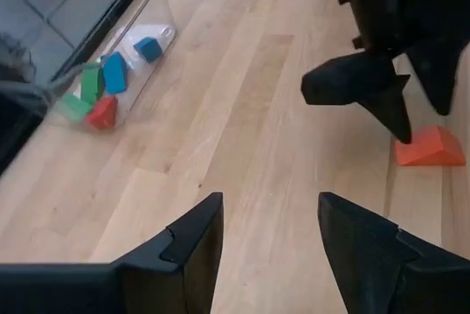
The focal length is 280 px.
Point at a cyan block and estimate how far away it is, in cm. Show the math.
Pixel: (148, 48)
Edge pixels: (142, 40), (156, 58)
Size in pixels = √((156 - 142)² + (58 - 40)²) = 23 px
Actual size ≈ 3.4 cm
Depth = focal length · actual size / size in pixels = 280 · 3.4 / 23 = 41.4 cm
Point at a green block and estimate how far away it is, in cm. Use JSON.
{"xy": [93, 74], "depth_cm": 43.3}
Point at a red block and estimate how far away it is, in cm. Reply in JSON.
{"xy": [100, 118], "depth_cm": 37.8}
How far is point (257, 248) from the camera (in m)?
0.27
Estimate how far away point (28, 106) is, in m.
0.40
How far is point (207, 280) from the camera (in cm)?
8.4
